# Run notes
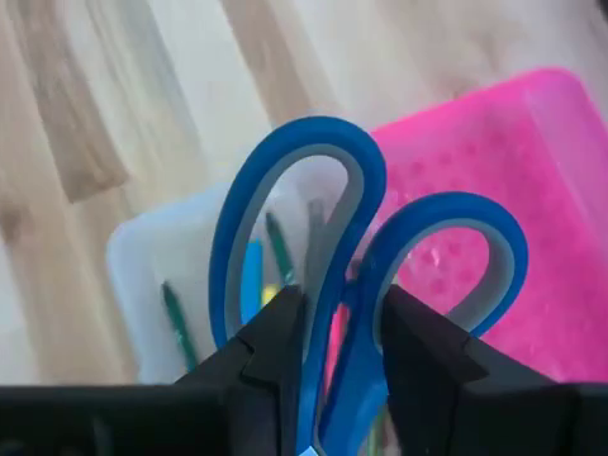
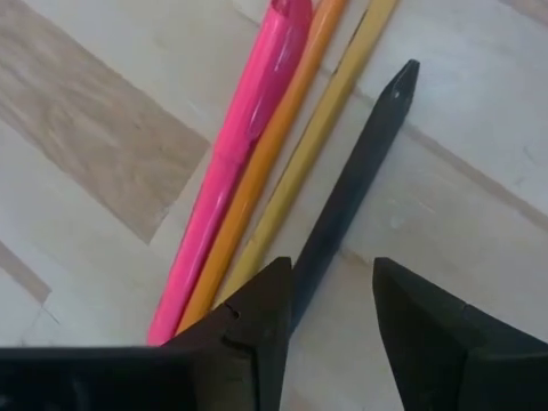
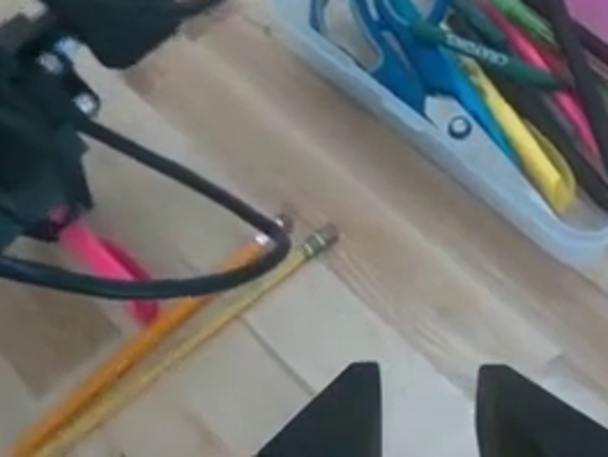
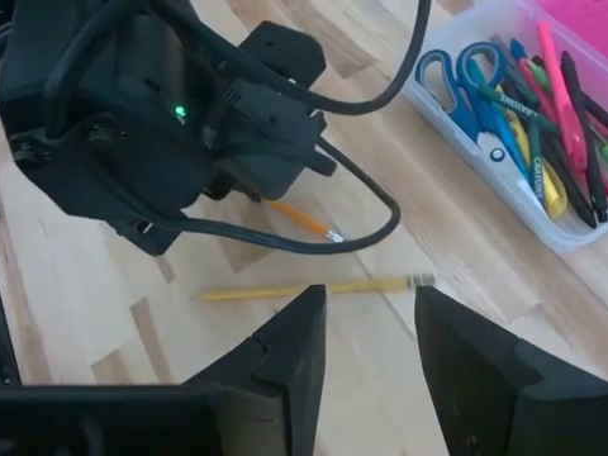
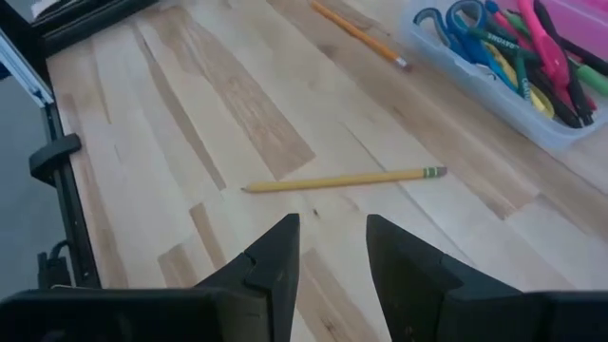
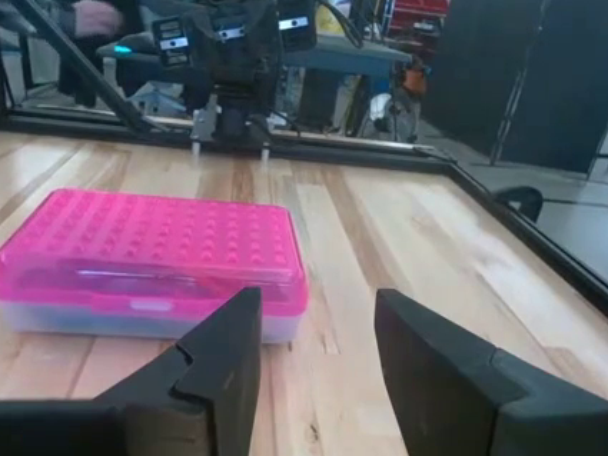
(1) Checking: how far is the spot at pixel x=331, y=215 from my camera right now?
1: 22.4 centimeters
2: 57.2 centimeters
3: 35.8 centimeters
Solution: 2: 57.2 centimeters
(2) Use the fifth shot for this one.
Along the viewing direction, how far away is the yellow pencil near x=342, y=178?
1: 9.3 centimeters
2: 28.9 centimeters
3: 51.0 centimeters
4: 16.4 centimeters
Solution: 2: 28.9 centimeters
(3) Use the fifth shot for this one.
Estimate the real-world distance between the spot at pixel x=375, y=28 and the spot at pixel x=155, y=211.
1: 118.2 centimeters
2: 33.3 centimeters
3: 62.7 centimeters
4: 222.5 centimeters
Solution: 2: 33.3 centimeters
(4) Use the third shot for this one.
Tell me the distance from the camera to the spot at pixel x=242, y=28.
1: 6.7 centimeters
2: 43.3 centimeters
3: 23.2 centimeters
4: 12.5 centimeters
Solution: 2: 43.3 centimeters
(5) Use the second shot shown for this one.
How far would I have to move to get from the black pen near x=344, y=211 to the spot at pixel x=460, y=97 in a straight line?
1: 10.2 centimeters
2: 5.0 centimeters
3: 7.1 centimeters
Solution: 2: 5.0 centimeters
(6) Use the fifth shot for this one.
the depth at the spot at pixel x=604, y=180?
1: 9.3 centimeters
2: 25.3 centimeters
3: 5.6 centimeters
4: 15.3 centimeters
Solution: 2: 25.3 centimeters
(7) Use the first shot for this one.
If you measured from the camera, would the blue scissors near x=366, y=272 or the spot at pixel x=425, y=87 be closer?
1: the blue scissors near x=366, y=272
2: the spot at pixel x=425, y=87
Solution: 1: the blue scissors near x=366, y=272
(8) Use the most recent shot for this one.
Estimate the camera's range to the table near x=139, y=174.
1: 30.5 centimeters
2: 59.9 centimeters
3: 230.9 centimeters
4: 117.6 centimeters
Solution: 2: 59.9 centimeters
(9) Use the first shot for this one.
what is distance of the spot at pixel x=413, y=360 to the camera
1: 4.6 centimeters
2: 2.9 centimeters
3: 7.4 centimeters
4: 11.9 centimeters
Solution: 3: 7.4 centimeters
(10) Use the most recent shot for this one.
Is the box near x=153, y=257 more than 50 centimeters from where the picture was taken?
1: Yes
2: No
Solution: 2: No
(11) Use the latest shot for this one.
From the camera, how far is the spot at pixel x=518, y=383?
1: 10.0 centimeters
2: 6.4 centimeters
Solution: 2: 6.4 centimeters
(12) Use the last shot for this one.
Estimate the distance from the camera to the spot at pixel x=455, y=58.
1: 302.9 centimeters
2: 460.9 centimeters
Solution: 2: 460.9 centimeters
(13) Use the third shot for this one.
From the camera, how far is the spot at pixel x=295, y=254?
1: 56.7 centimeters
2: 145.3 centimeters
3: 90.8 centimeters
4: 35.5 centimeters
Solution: 4: 35.5 centimeters
